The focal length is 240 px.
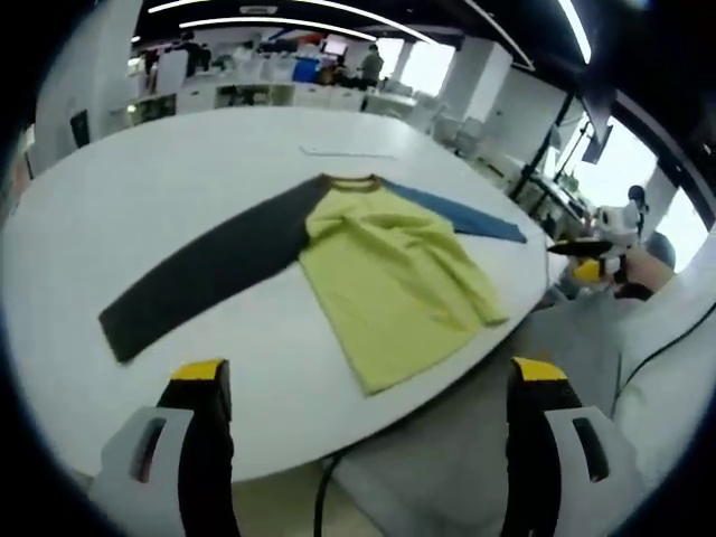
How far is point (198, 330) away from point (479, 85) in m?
4.75

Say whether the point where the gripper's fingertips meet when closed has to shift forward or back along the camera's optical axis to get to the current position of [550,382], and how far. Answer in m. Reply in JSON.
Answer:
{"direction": "back", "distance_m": 0.057}

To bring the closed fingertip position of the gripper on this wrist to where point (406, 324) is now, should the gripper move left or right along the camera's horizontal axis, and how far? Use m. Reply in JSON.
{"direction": "right", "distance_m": 0.049}

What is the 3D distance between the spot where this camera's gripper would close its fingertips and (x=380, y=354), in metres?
0.13

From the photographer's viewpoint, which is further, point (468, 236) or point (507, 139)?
point (507, 139)

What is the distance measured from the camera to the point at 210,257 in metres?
0.26

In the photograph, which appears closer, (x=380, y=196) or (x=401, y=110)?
(x=380, y=196)

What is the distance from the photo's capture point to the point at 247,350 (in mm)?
201

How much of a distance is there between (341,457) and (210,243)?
11.75 inches

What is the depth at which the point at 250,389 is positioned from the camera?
17.6 centimetres

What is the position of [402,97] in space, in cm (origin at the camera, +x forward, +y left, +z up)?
(307.9, -54.0, 259.8)

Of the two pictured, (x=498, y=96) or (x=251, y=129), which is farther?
(x=498, y=96)

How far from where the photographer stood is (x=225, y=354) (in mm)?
190

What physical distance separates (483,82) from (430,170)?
4.12 m

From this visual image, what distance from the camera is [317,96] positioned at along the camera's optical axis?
6.322 feet

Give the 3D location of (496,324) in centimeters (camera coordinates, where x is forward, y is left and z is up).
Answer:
(32.1, -19.8, -9.7)

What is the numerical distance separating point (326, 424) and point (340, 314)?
0.12 m

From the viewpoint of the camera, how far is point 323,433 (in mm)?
169

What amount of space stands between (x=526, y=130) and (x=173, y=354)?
17.419ft

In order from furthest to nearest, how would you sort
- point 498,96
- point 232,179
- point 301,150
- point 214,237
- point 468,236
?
point 498,96, point 301,150, point 468,236, point 232,179, point 214,237

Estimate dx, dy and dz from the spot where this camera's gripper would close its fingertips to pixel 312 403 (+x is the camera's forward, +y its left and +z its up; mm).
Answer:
(63, 48, -79)

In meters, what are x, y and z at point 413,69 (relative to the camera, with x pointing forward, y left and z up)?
(4.186, -1.074, 4.556)

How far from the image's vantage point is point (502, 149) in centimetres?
393.0

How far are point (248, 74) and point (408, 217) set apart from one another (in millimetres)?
2280

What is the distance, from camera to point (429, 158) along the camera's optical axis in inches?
31.21

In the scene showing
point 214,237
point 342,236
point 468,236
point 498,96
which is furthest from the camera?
point 498,96

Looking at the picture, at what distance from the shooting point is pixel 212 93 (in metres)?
1.36
